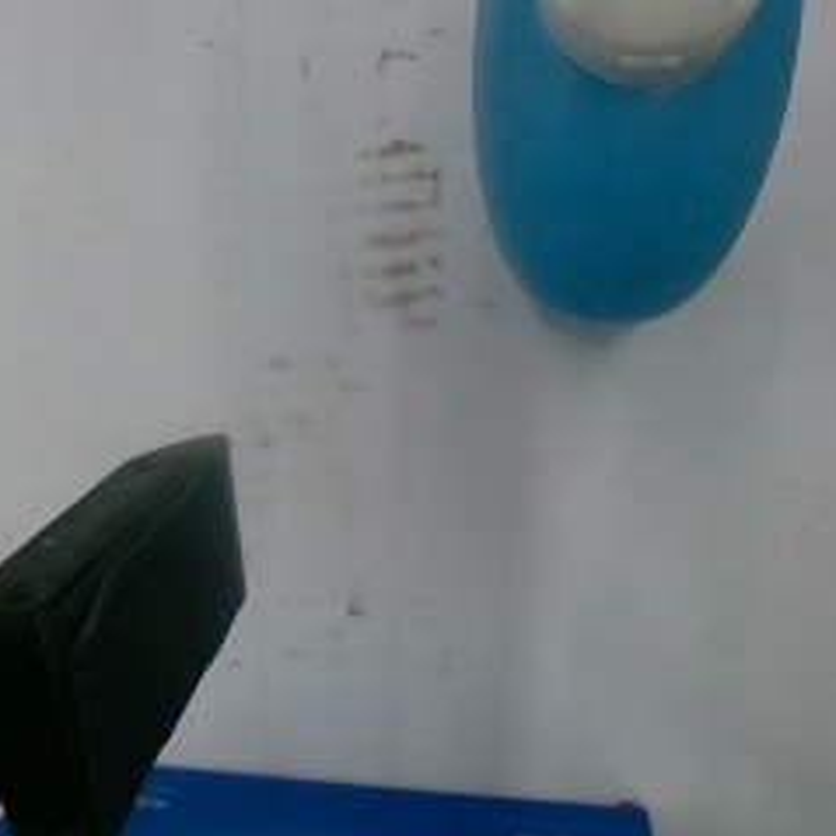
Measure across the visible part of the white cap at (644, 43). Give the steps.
Physical span ≈ 2.2 cm
Endpoints: (557, 43), (729, 43)
Span in pixels = 729 − 557 = 172 px
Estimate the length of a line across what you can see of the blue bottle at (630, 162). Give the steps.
Physical span ≈ 4.7 cm
Endpoints: (480, 162), (767, 162)
Span in pixels = 767 − 480 = 287 px
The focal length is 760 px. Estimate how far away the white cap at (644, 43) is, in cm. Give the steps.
Distance from the camera = focal length × physical span ÷ span in pixels = 760 × 2.2 ÷ 172 = 9.7 cm
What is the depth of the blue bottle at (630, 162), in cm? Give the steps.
Distance from the camera = focal length × physical span ÷ span in pixels = 760 × 4.7 ÷ 287 = 12.4 cm
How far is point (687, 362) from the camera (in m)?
0.283
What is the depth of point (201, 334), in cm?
30.3
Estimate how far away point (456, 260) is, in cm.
28.9
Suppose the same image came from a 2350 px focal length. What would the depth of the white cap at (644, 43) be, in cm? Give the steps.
Distance from the camera = focal length × physical span ÷ span in pixels = 2350 × 2.2 ÷ 172 = 30.1 cm
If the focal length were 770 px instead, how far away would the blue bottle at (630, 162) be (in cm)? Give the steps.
Distance from the camera = focal length × physical span ÷ span in pixels = 770 × 4.7 ÷ 287 = 12.6 cm
